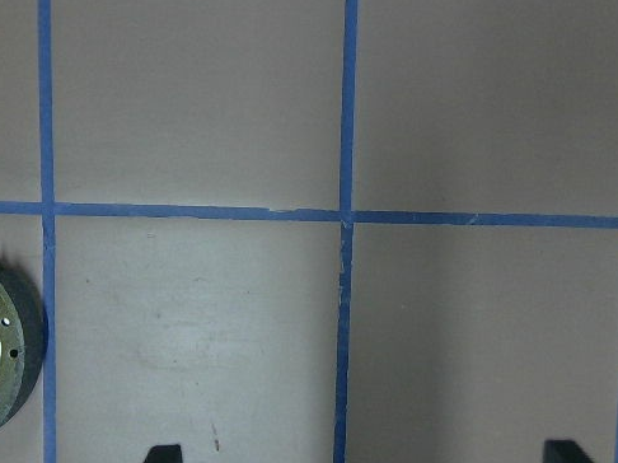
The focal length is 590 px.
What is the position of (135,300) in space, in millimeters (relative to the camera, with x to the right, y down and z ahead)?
(-142, 57, 483)

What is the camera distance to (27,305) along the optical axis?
46.9cm

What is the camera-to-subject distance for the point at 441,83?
1.557 feet

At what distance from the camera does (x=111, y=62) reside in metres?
0.469

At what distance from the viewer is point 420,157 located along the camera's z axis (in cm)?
47.8

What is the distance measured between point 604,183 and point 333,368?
270mm

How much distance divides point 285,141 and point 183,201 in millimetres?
95

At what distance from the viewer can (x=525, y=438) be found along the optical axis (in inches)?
19.54

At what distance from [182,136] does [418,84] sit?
0.636ft

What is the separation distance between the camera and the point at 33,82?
46.9 cm

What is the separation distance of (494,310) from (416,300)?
0.066 m

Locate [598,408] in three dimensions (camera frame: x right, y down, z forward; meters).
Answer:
(0.246, 0.151, 0.496)

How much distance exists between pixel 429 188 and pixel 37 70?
32.5 centimetres

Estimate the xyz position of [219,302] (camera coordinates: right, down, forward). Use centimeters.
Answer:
(-7.4, 5.8, 48.4)

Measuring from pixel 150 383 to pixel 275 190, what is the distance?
0.625ft

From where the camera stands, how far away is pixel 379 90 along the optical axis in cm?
47.4

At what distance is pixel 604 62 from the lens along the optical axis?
47.6 centimetres

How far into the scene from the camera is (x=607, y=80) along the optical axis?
477mm
